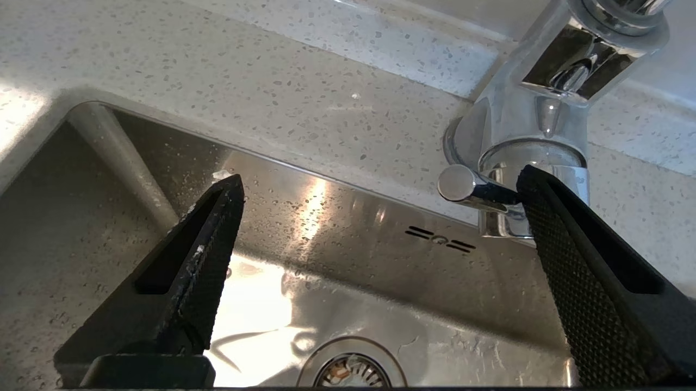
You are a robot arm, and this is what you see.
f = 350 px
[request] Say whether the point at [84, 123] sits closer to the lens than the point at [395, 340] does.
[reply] Yep.
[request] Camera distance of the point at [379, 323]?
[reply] 38.2 cm.
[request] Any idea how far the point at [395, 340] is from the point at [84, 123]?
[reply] 33.1 cm.
